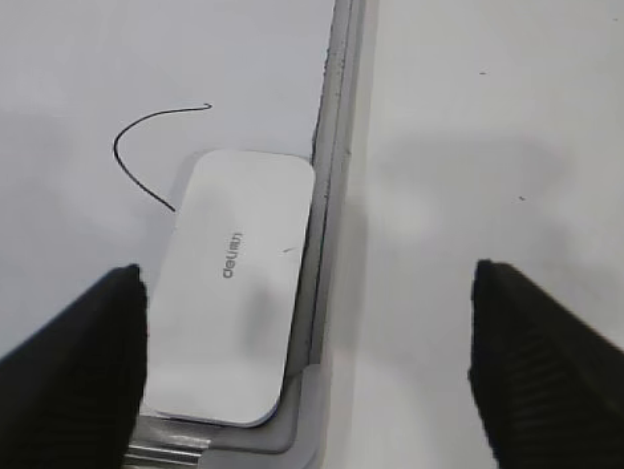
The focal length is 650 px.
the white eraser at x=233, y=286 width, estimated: 6.2 cm
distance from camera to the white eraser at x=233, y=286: 29.0 cm
